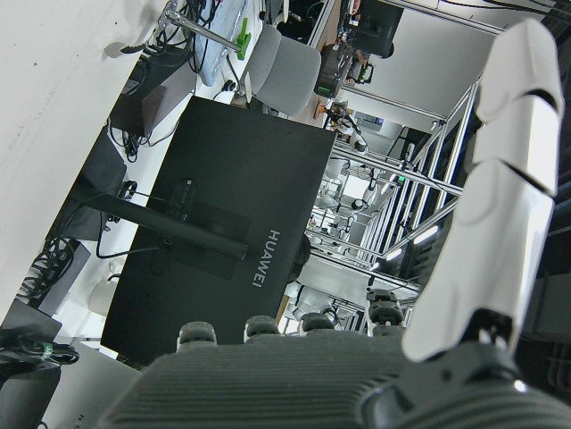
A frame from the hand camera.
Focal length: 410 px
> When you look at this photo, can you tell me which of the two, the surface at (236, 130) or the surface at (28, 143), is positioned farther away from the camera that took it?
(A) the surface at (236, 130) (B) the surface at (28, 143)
(A) the surface at (236, 130)
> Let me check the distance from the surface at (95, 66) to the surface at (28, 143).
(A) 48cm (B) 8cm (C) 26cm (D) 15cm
(D) 15cm
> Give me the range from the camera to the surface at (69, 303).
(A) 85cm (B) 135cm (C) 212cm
(A) 85cm
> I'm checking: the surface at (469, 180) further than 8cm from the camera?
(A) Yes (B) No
(A) Yes
